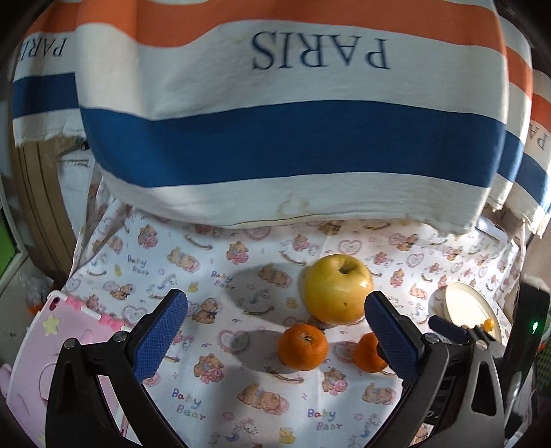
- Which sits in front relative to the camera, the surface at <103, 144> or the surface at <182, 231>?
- The surface at <103, 144>.
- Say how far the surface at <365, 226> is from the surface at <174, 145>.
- 240 millimeters.
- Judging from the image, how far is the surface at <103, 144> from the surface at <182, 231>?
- 163 millimeters.
